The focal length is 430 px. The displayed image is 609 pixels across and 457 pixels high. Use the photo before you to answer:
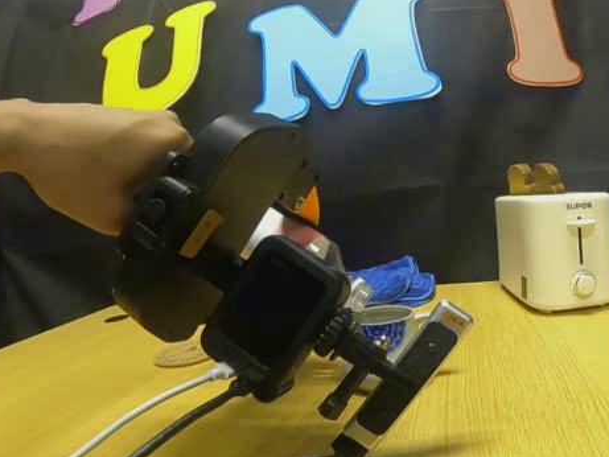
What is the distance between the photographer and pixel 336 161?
0.740 m

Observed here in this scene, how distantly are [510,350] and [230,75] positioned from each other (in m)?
0.738

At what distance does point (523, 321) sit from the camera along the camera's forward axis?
1.422ft

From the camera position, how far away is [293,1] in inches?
29.81

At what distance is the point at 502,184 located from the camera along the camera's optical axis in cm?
66.6

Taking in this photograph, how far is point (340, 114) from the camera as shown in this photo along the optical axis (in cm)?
73.4

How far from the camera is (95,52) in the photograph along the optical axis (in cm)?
87.7

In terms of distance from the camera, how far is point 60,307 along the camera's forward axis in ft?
2.888

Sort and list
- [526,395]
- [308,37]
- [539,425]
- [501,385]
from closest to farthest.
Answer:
[539,425] < [526,395] < [501,385] < [308,37]

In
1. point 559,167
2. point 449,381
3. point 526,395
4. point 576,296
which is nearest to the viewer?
point 526,395

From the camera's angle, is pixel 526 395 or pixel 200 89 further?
pixel 200 89

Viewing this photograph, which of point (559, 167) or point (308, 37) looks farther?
point (308, 37)

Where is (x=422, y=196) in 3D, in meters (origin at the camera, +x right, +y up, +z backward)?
(0.200, 0.066, -0.705)

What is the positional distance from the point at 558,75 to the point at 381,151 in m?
0.375

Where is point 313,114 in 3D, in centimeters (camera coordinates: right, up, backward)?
(1.0, 23.7, -74.7)

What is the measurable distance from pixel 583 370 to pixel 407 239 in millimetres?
464

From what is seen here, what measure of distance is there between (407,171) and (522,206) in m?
0.261

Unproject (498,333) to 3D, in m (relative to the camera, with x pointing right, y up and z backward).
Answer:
(0.209, -0.127, -0.407)

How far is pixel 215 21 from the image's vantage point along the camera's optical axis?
80.0 centimetres

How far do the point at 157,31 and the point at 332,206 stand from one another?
63.2 cm

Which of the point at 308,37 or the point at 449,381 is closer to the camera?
the point at 449,381

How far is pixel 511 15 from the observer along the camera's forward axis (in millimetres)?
641

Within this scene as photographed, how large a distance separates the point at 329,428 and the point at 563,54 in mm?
797
